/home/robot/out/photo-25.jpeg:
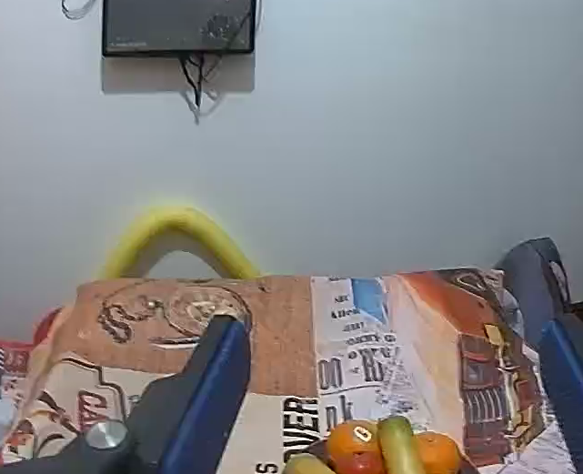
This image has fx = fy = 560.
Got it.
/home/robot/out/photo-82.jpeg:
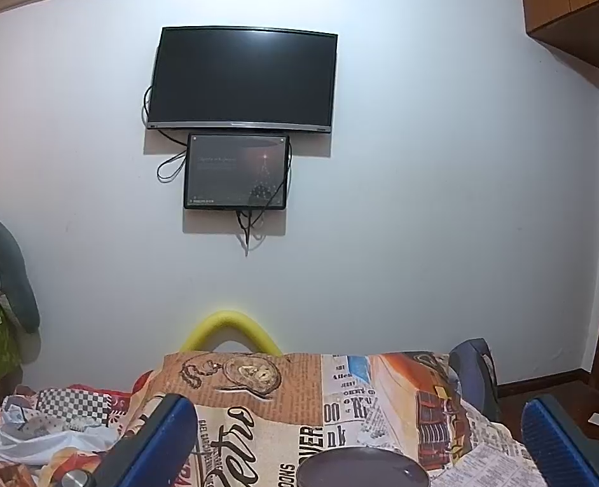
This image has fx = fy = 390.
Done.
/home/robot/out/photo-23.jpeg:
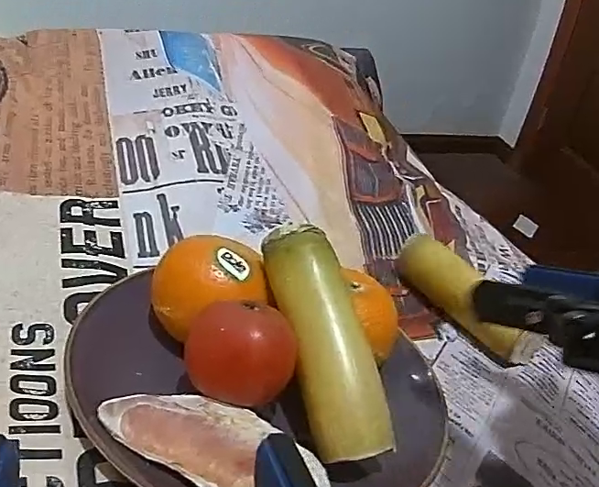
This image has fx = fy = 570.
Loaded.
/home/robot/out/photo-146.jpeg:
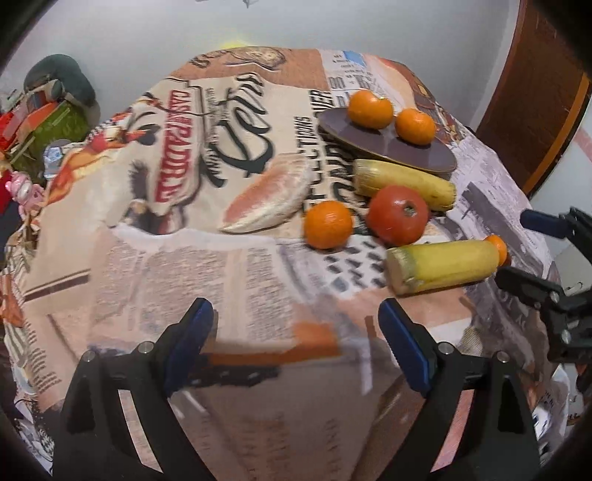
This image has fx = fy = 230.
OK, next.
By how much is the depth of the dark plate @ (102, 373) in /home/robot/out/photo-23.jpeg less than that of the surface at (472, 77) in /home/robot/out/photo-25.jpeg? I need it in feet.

4.3

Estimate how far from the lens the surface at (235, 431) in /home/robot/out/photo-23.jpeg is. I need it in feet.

0.7

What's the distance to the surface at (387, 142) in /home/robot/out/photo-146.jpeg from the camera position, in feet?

0.9

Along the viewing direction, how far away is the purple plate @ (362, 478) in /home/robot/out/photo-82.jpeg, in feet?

1.7

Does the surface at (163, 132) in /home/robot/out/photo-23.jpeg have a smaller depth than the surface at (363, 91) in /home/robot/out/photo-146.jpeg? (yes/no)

No

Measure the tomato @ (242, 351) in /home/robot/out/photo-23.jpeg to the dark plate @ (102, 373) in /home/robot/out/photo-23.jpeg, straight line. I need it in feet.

0.2

